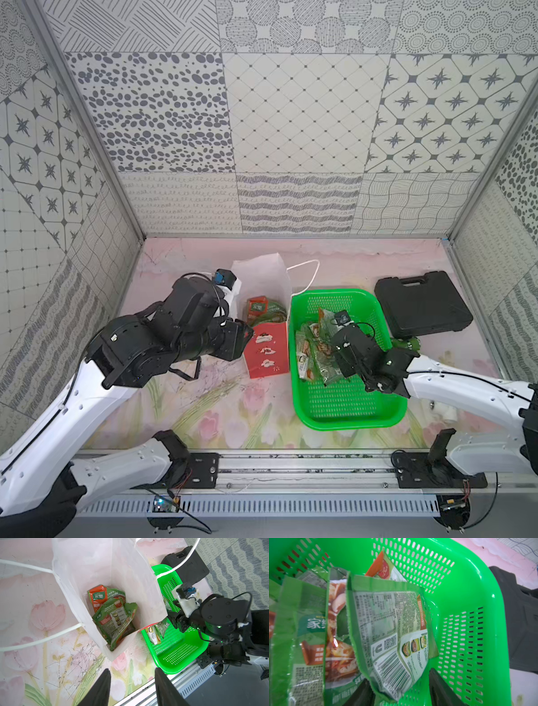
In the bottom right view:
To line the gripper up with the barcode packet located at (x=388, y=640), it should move 0.6 inches left and 1.2 inches up.
